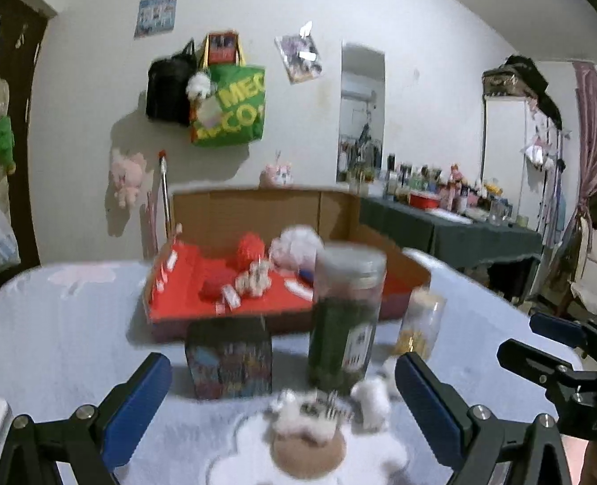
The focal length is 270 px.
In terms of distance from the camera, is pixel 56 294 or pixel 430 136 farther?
pixel 430 136

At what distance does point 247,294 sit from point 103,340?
0.208m

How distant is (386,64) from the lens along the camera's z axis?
4.440 feet

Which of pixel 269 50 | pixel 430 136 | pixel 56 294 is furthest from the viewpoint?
pixel 430 136

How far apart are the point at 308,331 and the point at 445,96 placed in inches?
77.82

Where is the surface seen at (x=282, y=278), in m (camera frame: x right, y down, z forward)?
(-0.027, 0.060, 0.444)

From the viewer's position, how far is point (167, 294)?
0.320m

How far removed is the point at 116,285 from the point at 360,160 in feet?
4.609

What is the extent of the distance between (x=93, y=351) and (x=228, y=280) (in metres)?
0.206

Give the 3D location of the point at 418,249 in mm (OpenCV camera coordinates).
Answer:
(469, 16, 991)

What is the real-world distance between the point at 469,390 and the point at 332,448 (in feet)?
0.549

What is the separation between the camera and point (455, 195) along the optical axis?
1370mm

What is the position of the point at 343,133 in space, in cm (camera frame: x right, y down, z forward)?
(25.4, -60.7, 141.7)

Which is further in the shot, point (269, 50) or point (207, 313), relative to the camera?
point (269, 50)

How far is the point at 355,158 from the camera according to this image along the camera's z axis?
1482mm

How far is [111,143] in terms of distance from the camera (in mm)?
1057

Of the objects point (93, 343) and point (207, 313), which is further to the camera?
point (207, 313)

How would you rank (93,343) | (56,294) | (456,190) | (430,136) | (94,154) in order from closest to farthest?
(93,343)
(56,294)
(94,154)
(456,190)
(430,136)

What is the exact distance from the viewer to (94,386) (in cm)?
18.0

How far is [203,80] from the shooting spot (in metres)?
0.940

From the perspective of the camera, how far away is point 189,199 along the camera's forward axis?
0.467 meters

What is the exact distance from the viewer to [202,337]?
19.2 centimetres

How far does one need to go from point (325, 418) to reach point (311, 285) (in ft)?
0.871
